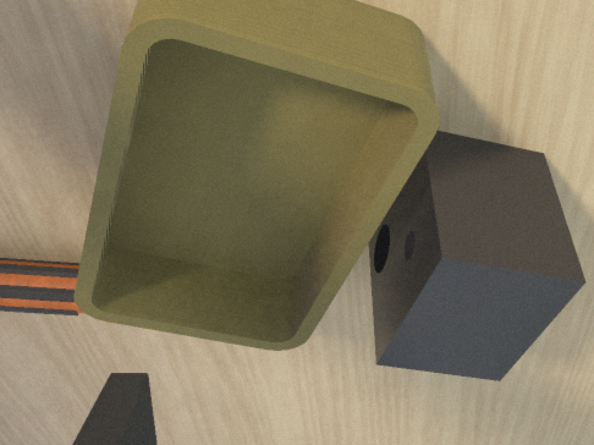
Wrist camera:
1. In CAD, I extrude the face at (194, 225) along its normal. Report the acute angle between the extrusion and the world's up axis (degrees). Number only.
0
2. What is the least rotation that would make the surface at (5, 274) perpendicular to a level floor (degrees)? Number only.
23
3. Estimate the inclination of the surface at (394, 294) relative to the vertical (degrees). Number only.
0
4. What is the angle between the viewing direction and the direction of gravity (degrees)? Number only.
48
